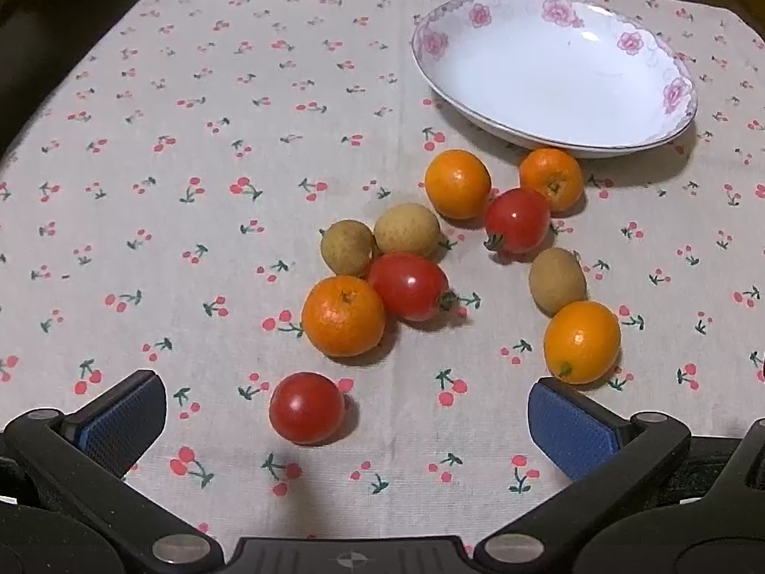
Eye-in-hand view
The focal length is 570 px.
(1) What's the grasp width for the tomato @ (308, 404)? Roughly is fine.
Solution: 3 cm
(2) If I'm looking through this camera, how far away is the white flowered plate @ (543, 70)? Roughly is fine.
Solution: 36 cm
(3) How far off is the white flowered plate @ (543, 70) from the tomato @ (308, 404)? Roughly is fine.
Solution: 28 cm
